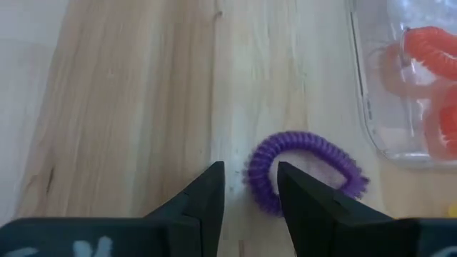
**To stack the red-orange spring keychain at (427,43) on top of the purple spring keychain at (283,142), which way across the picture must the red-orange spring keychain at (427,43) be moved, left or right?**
Left.

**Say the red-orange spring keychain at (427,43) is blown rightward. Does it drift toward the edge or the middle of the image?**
The edge.

